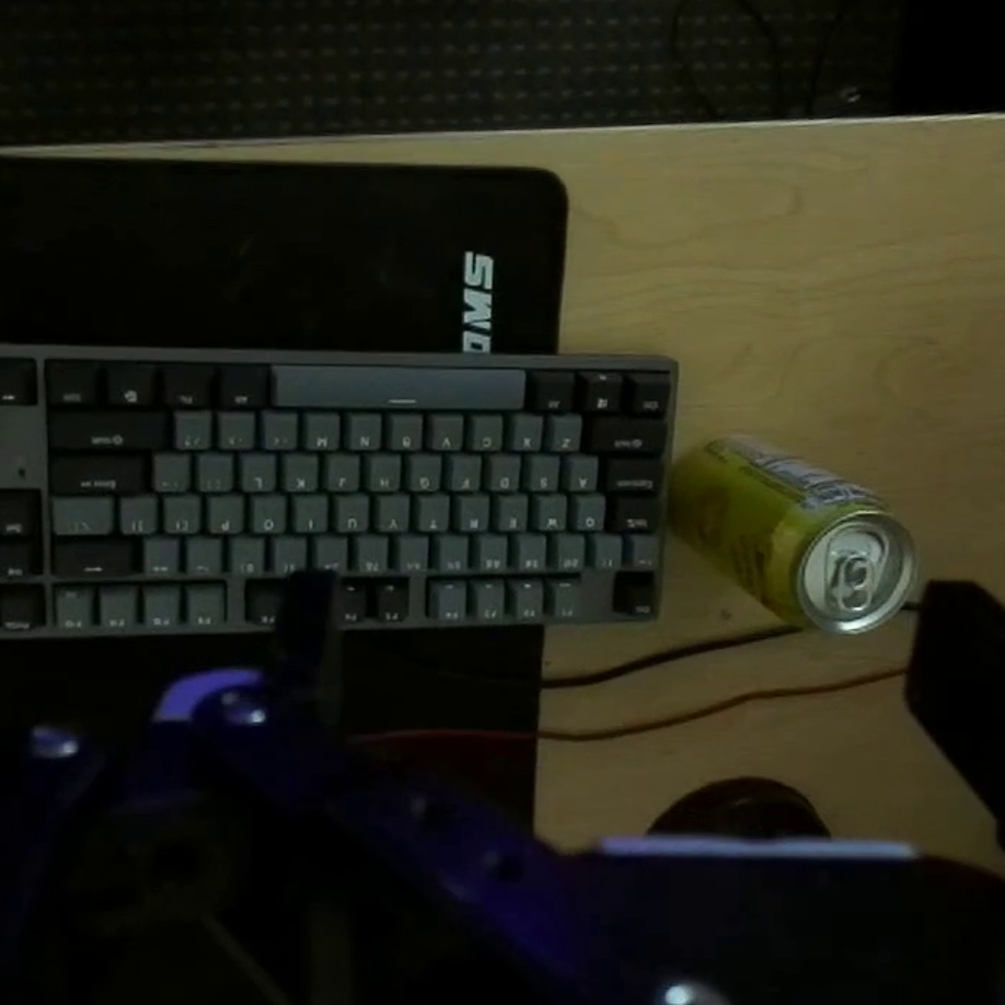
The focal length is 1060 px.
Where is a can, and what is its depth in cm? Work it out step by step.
Position in the image: (784, 532)
Edge pixels: (745, 590), (836, 476)
Size in the image = sqrt((836 - 745)**2 + (590 - 476)**2) = 146 px
Actual size ~ 6.4 cm
Depth = focal length * actual size / size in the image = 1060 * 6.4 / 146 = 46.5 cm
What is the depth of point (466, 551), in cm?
50.7
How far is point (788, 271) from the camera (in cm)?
53.4
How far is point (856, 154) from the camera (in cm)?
52.6
